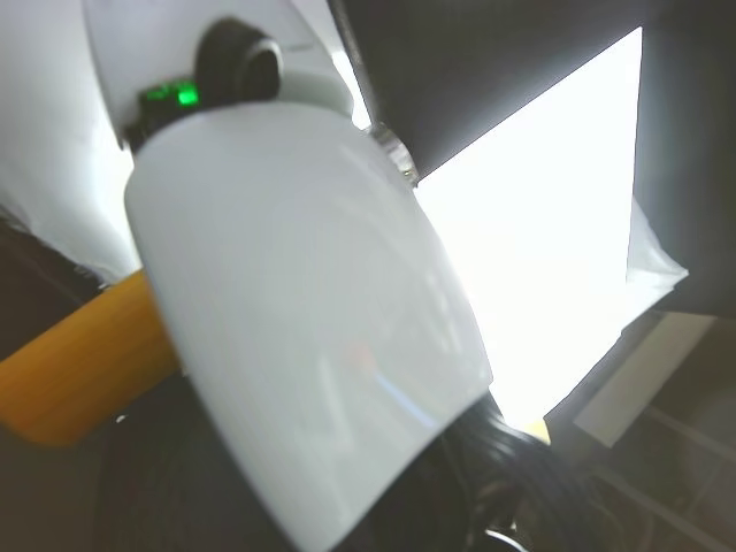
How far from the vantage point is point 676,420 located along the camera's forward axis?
1941 millimetres

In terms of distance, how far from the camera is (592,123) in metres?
0.430

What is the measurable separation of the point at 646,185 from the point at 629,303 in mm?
210

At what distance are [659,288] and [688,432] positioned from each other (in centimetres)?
177.0

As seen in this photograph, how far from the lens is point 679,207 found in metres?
0.562

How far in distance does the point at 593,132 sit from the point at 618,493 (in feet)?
7.129

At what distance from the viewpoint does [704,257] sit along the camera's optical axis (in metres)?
0.630

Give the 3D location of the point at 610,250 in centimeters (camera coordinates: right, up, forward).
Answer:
(34.3, 9.0, 56.7)

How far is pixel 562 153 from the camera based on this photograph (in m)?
0.430

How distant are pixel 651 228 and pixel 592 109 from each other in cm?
29.5

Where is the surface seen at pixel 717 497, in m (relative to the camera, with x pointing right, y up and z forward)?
(1.579, -0.887, 1.748)

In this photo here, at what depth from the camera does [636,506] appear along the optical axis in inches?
74.91

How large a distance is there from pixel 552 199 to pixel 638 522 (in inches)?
85.11

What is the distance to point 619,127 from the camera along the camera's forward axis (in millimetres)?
452

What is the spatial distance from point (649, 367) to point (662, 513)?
75.0cm

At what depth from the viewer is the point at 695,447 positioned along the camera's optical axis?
1.860 meters

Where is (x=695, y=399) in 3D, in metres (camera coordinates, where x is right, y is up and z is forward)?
(1.629, -0.469, 1.929)

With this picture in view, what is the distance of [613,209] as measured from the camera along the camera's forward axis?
20.67 inches
